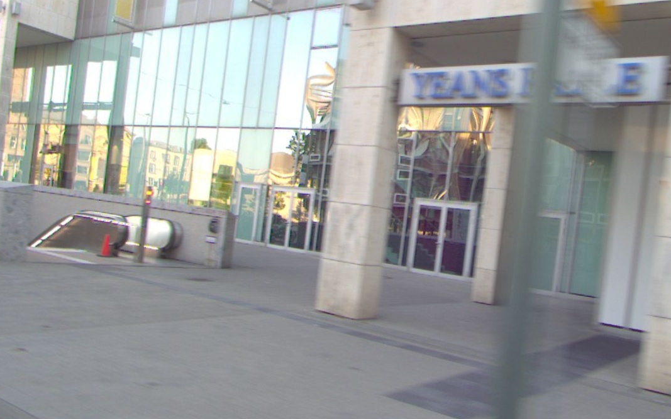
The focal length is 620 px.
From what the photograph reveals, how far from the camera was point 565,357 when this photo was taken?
25.3 feet

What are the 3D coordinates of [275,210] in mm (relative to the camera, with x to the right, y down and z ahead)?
(-2315, 74, 25530)

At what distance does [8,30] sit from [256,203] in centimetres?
1781

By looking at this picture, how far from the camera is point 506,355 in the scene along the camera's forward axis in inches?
303

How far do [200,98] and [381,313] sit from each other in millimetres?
20854

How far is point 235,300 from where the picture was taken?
1030cm

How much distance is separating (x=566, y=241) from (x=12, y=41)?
3705 centimetres

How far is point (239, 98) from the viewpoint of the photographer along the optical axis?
27235 mm

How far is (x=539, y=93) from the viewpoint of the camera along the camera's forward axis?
2.79m

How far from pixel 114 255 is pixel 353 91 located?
9.05 meters

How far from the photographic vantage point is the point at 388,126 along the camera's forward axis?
9397 mm

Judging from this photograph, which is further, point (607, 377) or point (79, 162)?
point (79, 162)

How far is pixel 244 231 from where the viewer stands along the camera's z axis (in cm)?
2636

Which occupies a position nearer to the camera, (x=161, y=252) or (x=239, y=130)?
(x=161, y=252)

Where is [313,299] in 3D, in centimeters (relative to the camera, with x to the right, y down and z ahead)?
(-38, 159, 1144)

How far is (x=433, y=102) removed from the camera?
28.9ft

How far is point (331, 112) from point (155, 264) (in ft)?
32.9

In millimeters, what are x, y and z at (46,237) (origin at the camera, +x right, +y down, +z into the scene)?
(-7589, 747, 17945)

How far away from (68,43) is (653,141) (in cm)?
3491

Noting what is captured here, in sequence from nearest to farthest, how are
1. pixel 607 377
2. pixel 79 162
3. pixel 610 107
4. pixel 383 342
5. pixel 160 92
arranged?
pixel 610 107 → pixel 607 377 → pixel 383 342 → pixel 160 92 → pixel 79 162

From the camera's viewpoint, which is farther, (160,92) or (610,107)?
(160,92)

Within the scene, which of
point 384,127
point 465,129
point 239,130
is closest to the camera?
point 384,127

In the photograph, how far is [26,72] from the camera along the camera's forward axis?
40502 mm
